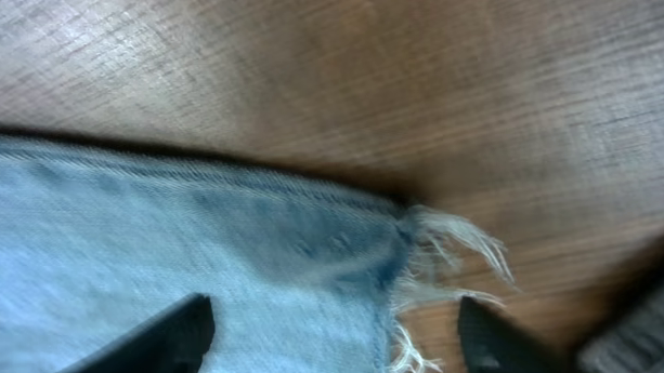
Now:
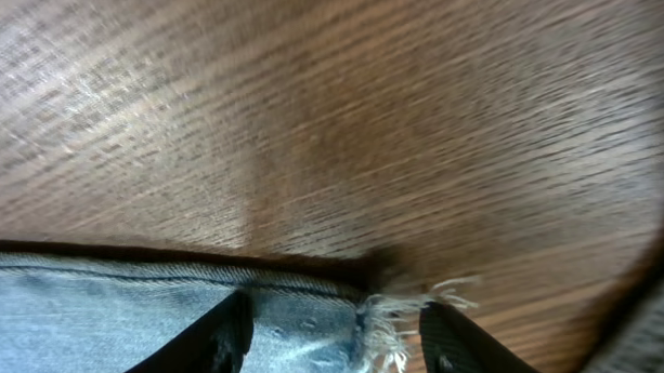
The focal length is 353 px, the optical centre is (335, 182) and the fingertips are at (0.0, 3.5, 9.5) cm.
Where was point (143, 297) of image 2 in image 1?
[159, 195]
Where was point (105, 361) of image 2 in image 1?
[118, 268]
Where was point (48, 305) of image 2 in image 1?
[58, 200]
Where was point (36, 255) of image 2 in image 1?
[43, 139]
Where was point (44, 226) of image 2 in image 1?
[50, 108]
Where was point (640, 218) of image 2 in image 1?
out of view
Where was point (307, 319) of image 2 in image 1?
[335, 234]
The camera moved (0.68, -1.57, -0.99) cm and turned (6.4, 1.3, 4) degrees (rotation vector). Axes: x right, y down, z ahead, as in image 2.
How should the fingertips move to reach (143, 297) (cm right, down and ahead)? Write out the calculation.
Same point in image 1: (159, 195)
Lens distortion: small
With the camera's turn undone = (159, 195) rotated by (-6.4, -1.3, -4) degrees = (149, 248)
Shift in y = 248 − 297 = -49 px
Pixels from centre = 248 − 182 = 66 px
Depth = (focal length × move down − pixels from centre × move ahead) / shift = (353 × (-1.57) − 66 × (-0.99)) / (-49) = (-554.21 − (-65.34)) / (-49) = -488.87 / (-49) = 10.0 cm
Right of the camera = (x − centre x) × depth / focal length = (143 − 335) × 10.0 / 353 = -5.4 cm
Down from the camera = (y − centre y) × depth / focal length = (297 − 182) × 10.0 / 353 = 3.3 cm
From the fingertips = (right, down, depth) − fingertips = (-5.4, 3.3, 10.0) − (0.0, 3.5, 9.5) = (-5.4, -0.2, 0.5) cm
Would closing now pinch that exact spot? no
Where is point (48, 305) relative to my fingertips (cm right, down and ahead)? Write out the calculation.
Same point in image 1: (58, 200)
Lens distortion: small
With the camera's turn undone = (58, 200) rotated by (-6.4, -1.3, -4) degrees = (44, 261)
Shift in y = 261 − 305 = -44 px
Pixels from centre = 261 − 182 = 79 px
Depth = (focal length × move down − pixels from centre × move ahead) / shift = (353 × (-1.57) − 79 × (-0.99)) / (-44) = (-554.21 − (-78.21)) / (-44) = -476 / (-44) = 10.8 cm
Right of the camera = (x − centre x) × depth / focal length = (48 − 335) × 10.8 / 353 = -8.8 cm
Down from the camera = (y − centre y) × depth / focal length = (305 − 182) × 10.8 / 353 = 3.8 cm
From the fingertips = (right, down, depth) − fingertips = (-8.8, 3.8, 10.8) − (0.0, 3.5, 9.5) = (-8.8, 0.3, 1.3) cm
Would closing now pinch that exact spot? no
